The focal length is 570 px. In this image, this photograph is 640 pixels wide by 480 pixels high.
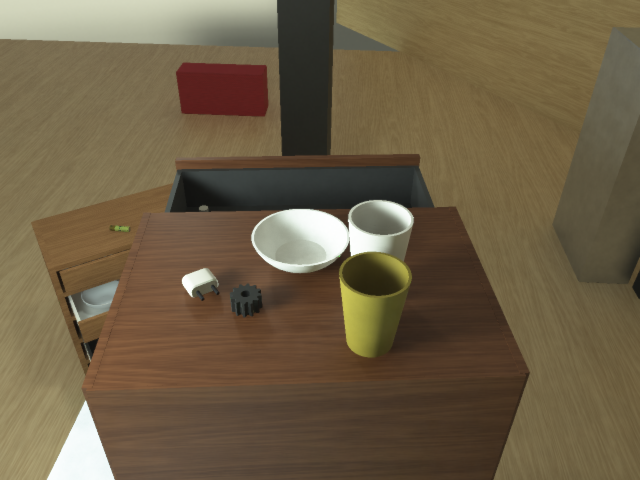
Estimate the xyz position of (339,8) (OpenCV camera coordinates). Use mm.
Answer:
(193, -2289, 5644)

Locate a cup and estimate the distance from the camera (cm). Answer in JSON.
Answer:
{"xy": [369, 311], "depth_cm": 55.4}

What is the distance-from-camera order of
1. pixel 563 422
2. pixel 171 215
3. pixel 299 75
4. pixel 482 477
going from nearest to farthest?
1. pixel 482 477
2. pixel 171 215
3. pixel 563 422
4. pixel 299 75

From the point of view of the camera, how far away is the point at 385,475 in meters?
0.682

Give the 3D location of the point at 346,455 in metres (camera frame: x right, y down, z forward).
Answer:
(0.030, 0.247, 0.654)

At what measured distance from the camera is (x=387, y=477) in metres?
0.685

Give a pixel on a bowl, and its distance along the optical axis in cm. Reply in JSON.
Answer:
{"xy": [300, 240], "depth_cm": 76.5}

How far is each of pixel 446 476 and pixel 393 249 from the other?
0.298 meters

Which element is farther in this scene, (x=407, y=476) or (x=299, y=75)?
(x=299, y=75)

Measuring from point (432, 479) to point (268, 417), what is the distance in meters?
0.234

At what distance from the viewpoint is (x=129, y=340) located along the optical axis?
620 millimetres

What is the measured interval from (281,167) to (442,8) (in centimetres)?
399.5

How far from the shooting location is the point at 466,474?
69.0cm

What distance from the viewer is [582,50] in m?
3.565

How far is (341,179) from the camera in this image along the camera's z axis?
1004 mm

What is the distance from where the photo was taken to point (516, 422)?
76.43 inches

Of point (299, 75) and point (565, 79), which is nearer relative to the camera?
point (299, 75)

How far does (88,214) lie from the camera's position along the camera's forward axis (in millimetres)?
1969

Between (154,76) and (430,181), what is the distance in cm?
250.5
